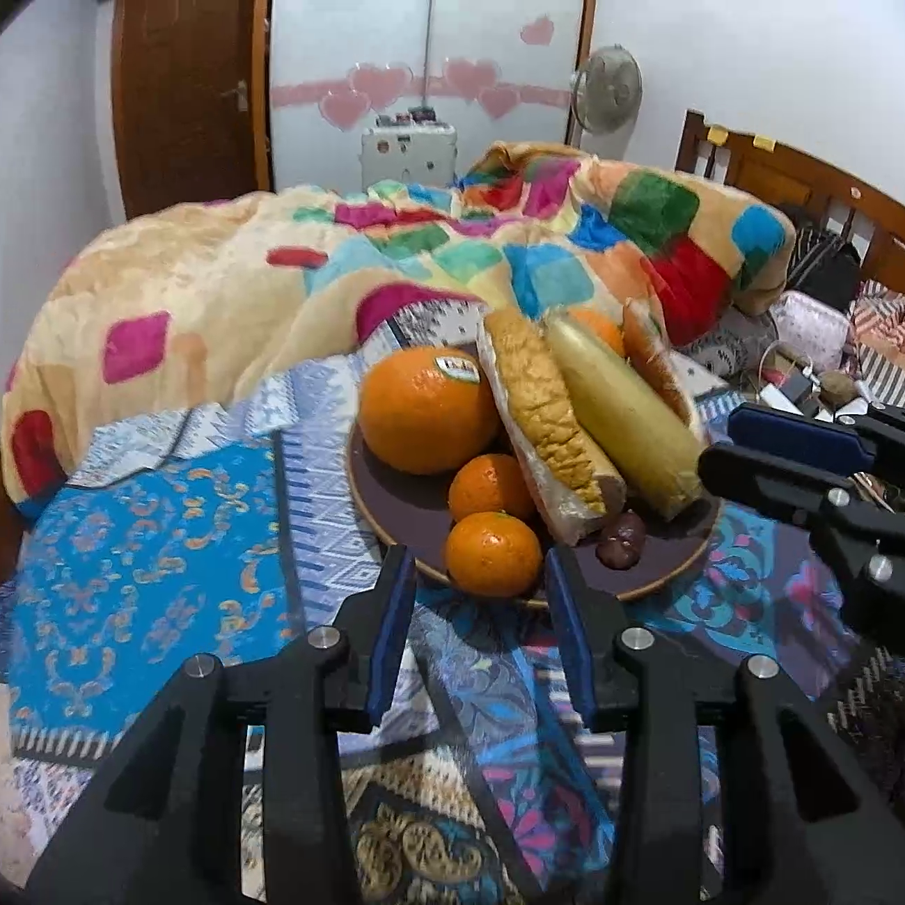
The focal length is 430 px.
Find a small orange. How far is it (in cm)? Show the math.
Location: (490, 554)
Endpoints: (492, 513), (492, 596)
Size in the image = 596 - 513 = 83 px
True size ≈ 2.9 cm
Distance = focal length × true size / size in the image = 430 × 2.9 / 83 = 15.0 cm
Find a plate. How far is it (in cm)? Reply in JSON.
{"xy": [405, 507], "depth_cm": 19.0}
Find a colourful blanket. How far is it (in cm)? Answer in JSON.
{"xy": [189, 303], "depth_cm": 38.0}
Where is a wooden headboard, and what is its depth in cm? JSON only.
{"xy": [753, 158], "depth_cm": 96.4}
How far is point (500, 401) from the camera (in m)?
0.144
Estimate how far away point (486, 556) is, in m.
0.137
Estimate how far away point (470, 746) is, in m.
0.125
